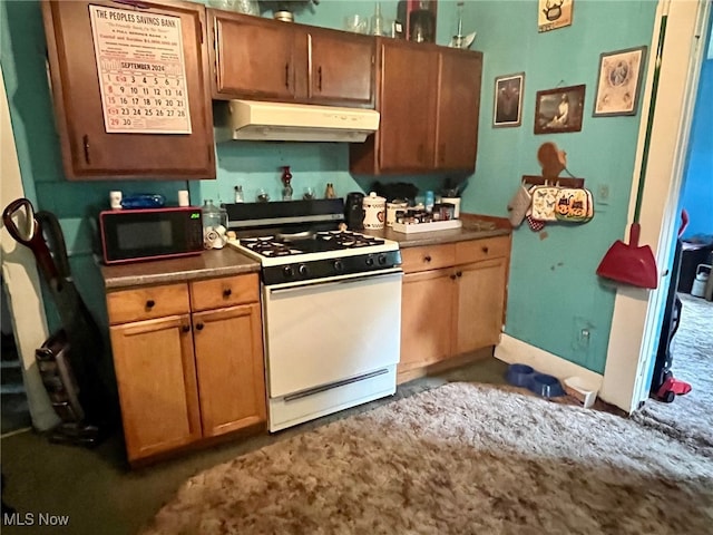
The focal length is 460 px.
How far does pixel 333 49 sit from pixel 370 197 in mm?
903

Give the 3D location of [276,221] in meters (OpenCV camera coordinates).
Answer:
(-0.48, -0.28, 2.78)

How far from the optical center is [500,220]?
3.18m

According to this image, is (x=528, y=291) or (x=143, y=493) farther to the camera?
(x=528, y=291)

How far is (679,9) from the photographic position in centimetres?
212

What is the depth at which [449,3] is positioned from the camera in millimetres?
3172

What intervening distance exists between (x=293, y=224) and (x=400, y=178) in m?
0.94

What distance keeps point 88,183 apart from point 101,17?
2.58 feet

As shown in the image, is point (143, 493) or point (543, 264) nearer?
point (143, 493)

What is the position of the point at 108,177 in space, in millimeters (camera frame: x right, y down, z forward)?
(-1123, -406, 2072)

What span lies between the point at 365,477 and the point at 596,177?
2.02m

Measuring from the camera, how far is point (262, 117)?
7.26 ft

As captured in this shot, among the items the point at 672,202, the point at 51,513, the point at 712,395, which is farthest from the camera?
the point at 712,395

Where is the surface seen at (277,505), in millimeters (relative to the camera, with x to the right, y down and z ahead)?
(-329, 995, 1914)

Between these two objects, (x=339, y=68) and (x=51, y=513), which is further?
(x=339, y=68)

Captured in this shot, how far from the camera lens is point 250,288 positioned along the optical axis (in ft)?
7.04

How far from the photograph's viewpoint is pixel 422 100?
2898mm

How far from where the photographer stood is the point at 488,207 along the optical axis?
3275mm

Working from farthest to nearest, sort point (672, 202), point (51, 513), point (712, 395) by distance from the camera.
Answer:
point (712, 395), point (672, 202), point (51, 513)

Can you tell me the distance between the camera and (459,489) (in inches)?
78.8

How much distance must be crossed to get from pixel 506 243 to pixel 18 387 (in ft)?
10.3

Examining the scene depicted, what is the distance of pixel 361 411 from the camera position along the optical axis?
260 cm

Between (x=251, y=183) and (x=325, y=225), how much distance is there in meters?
0.54
